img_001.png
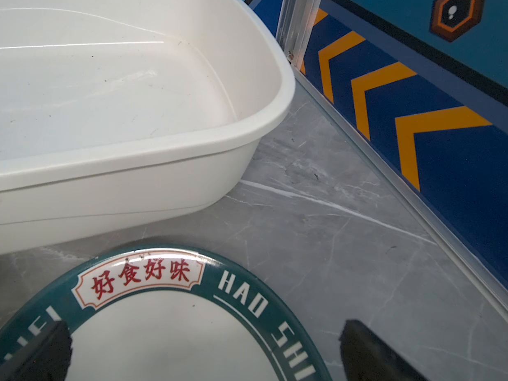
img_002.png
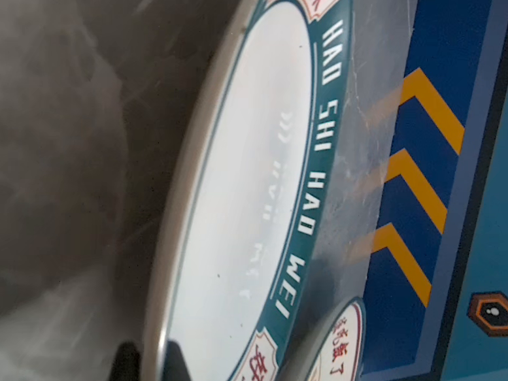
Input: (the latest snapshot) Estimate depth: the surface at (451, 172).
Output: 519 millimeters
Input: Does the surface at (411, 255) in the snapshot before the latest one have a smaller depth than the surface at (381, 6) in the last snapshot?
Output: yes
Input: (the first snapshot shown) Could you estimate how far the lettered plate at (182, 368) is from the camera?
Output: 152 millimeters
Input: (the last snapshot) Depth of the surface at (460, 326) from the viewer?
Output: 560 millimeters
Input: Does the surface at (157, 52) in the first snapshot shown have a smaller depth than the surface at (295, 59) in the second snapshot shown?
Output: no
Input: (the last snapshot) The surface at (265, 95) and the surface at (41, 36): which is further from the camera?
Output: the surface at (265, 95)
